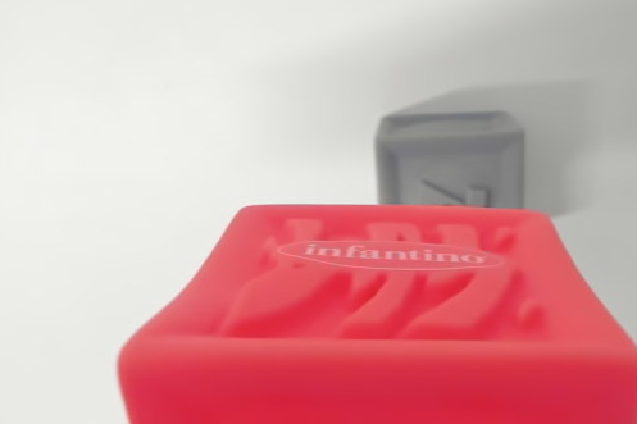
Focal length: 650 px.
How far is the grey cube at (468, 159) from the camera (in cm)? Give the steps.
Physical size ≈ 5.3 cm
Edges: (377, 159), (523, 159)
Size in the image = 523 - 377 = 146 px
Distance = focal length · physical size / size in the image = 650 · 5.3 / 146 = 23.6 cm
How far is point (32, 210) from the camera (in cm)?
29.6
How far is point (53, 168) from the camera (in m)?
0.291
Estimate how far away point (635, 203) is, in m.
0.294
